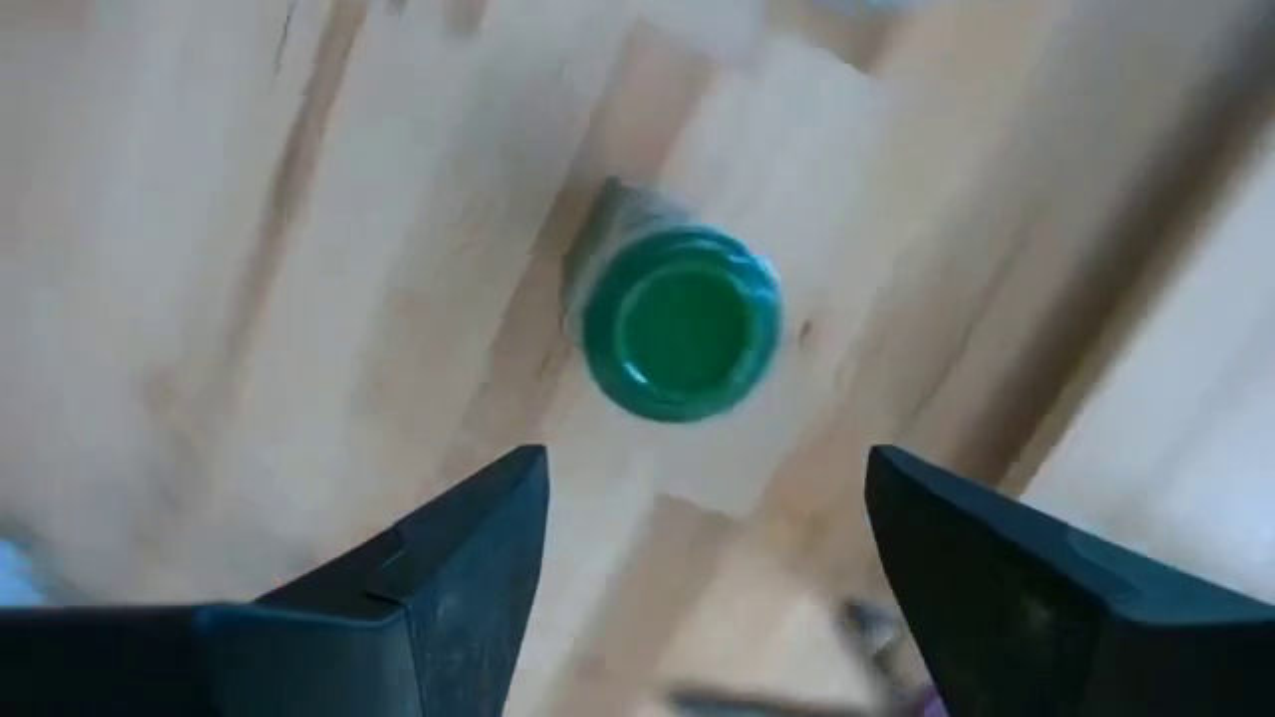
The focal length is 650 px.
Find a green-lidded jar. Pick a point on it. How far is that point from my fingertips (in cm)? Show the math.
Where the fingertips would meet: at (712, 470), depth: about 10.9 cm
Green-lidded jar: at (670, 291), depth: about 13.6 cm
Forward = object depth - fingertip depth = 13.6 - 10.9 = 2.7 cm
Right of the fingertips: about -0.6 cm
Down from the fingertips: about -3.3 cm
Distance = sqrt(forward^2 + right^2 + down^2) = sqrt(2.7^2 + (-0.6)^2 + (-3.3)^2) = 4.3 cm
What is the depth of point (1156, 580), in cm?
6.2
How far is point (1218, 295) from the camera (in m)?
0.230
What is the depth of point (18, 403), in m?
0.225
